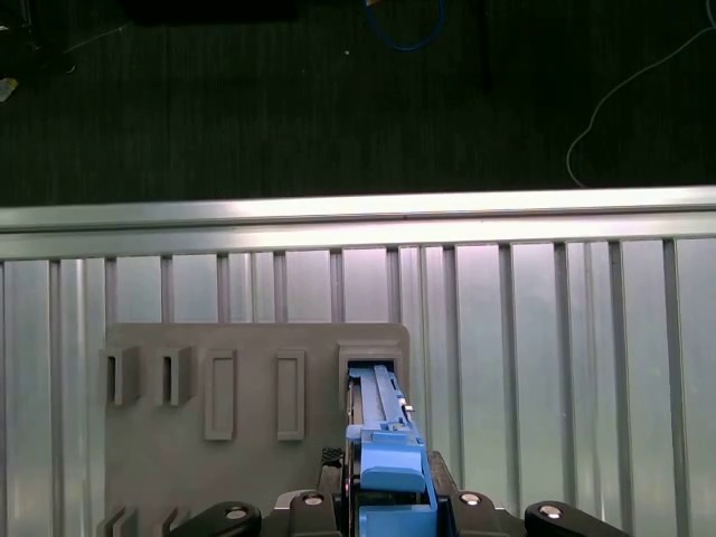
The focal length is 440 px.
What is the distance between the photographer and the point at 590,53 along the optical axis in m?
1.16

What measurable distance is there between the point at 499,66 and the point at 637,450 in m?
1.09

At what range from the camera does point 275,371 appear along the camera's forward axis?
0.30 m

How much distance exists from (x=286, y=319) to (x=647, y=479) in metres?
0.28

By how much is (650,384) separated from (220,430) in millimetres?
301

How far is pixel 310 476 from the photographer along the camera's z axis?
0.976 ft

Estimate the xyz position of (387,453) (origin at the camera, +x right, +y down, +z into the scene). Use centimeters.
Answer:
(0.8, 5.1, 12.4)

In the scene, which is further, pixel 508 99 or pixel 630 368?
pixel 508 99

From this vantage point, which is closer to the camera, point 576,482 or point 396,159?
point 576,482

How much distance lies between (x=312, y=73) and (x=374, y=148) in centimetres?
25.1

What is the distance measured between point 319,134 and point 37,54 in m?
0.75

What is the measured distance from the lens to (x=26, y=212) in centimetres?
30.6

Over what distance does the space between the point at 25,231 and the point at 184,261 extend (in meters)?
0.12

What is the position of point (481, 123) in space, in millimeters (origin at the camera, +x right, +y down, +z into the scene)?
(319, -390, 1143)

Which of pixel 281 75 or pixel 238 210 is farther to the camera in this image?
pixel 281 75

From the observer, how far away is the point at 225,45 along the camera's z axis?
113.0 cm

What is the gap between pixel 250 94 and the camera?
1130 millimetres

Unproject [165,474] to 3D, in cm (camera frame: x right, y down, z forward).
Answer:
(-13.2, 13.7, 29.9)

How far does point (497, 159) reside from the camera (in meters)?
1.14

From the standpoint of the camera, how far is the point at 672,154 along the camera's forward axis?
1154mm

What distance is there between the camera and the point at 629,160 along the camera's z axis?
1.15m
